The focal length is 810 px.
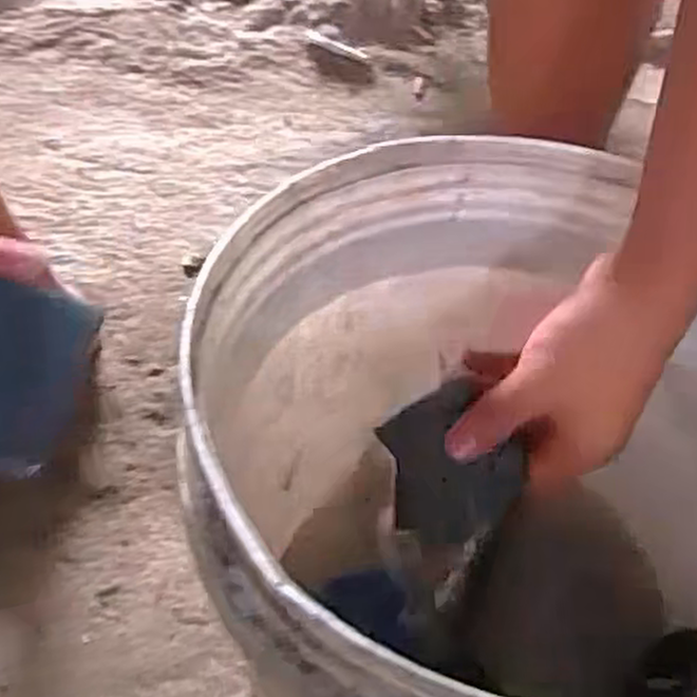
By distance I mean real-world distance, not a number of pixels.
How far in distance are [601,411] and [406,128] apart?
2.253 feet

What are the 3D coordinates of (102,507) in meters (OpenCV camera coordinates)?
(-0.177, 0.117, 0.626)

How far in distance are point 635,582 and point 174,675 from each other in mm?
303

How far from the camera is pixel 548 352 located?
14.03 inches

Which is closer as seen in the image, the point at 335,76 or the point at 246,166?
the point at 246,166

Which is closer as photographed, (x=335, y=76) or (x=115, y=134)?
(x=115, y=134)

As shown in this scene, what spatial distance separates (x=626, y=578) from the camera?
0.49 metres

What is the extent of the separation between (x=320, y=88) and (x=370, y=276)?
2.062ft

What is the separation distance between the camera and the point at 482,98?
1030mm

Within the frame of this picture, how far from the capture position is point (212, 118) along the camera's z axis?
3.111ft

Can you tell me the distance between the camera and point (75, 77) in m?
0.97

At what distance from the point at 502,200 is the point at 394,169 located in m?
0.06

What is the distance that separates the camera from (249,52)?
101.6 cm

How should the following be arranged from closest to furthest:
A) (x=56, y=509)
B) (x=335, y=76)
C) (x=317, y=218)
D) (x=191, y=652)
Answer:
(x=317, y=218), (x=191, y=652), (x=56, y=509), (x=335, y=76)

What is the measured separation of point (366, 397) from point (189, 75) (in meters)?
0.62

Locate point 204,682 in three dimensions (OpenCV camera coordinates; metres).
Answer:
(-0.091, 0.216, 0.538)

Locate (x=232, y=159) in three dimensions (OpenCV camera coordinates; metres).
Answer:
(-0.121, -0.204, 0.904)

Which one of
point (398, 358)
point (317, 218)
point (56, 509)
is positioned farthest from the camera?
point (56, 509)

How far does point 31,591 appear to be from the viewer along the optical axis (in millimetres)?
587

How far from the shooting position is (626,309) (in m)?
0.34

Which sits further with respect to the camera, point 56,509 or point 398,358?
point 56,509

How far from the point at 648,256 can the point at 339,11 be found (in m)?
0.84

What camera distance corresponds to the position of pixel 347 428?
51.0 cm
